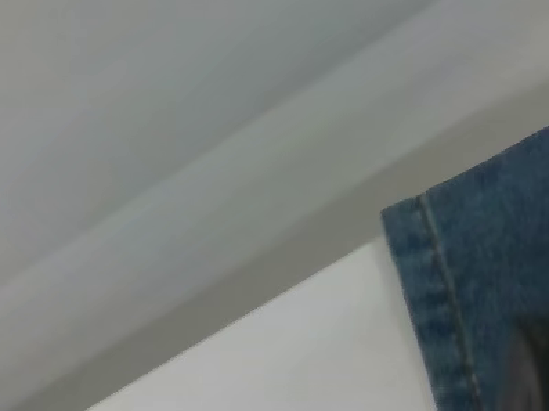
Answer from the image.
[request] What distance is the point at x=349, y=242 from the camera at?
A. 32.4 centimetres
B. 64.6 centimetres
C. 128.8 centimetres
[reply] A
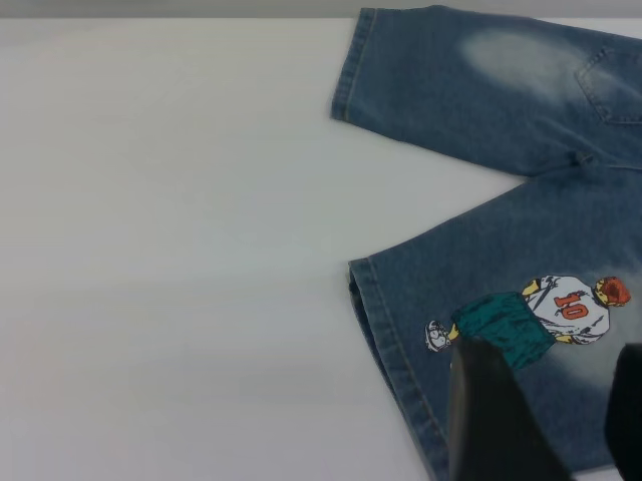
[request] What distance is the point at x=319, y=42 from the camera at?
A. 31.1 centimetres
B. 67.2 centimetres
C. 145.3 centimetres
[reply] B
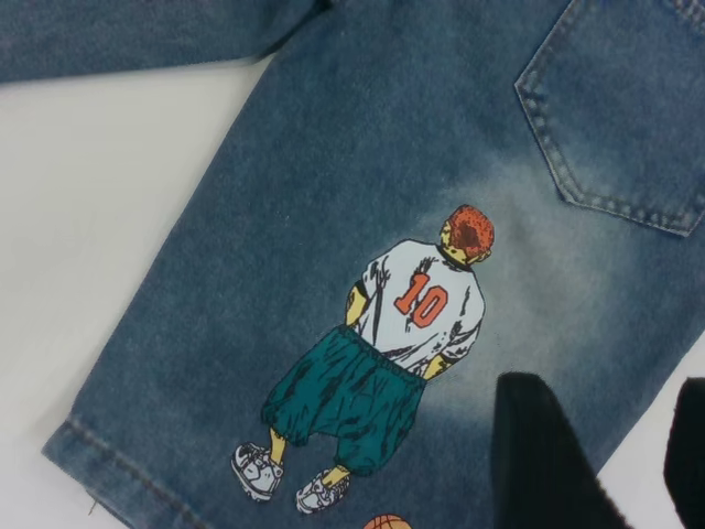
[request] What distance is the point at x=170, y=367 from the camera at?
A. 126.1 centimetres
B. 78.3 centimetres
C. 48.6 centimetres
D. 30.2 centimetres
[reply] D
